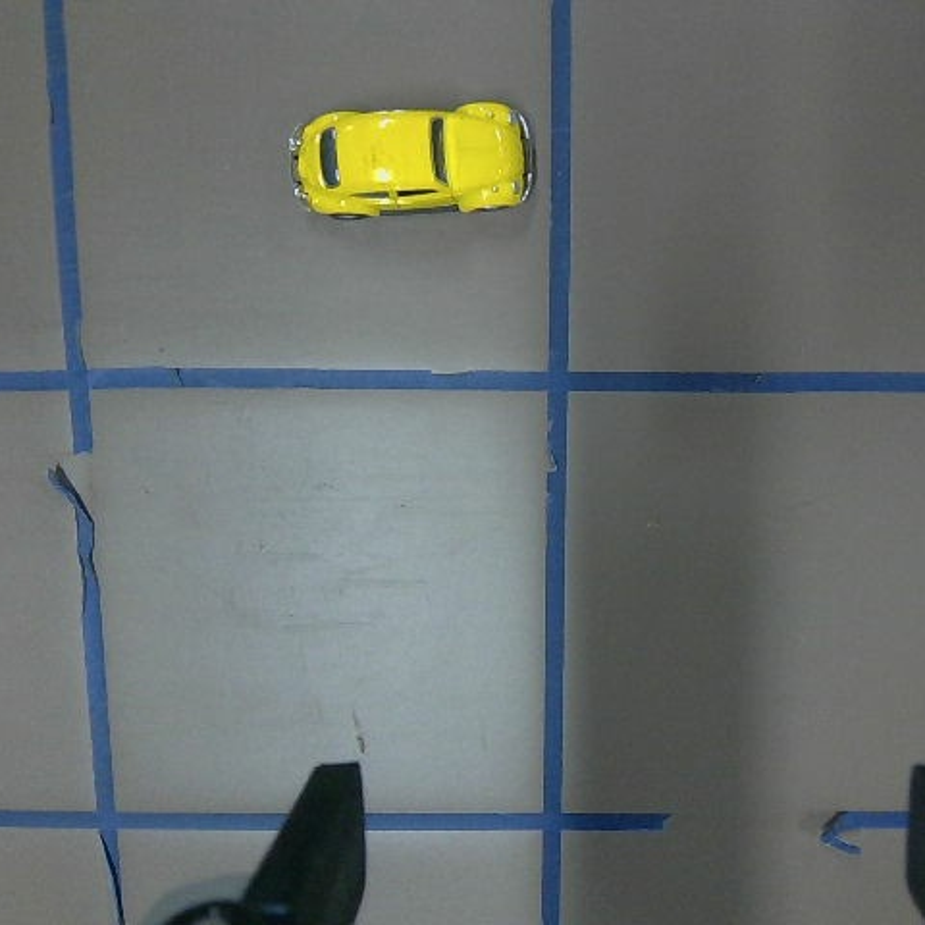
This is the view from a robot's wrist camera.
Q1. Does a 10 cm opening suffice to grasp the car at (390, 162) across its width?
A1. yes

